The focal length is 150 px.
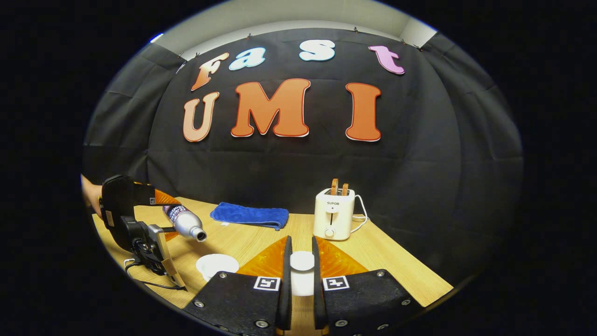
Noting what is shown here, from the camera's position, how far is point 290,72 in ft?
1.877

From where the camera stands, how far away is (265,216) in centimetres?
59.9

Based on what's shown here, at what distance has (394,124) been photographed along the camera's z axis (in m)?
0.515

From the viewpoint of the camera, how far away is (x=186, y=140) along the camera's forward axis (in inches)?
26.57

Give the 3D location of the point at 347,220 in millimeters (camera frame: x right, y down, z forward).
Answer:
(145, 168, 413)

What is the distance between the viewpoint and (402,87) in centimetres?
46.7

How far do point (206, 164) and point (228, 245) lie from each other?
50.6cm

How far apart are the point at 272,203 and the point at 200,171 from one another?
0.448 m

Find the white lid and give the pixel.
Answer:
[302, 261]

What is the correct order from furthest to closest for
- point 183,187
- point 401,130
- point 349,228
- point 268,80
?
1. point 183,187
2. point 268,80
3. point 401,130
4. point 349,228

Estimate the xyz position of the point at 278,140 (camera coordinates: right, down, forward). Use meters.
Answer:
(-0.091, -0.156, 0.628)

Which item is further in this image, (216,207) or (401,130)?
(216,207)

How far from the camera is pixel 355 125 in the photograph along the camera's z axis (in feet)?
1.826

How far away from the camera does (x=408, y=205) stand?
53.2cm

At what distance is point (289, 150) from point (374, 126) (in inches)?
14.98

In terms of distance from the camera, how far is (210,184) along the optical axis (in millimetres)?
693

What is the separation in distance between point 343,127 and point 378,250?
52.4cm

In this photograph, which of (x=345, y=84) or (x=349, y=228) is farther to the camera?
(x=345, y=84)
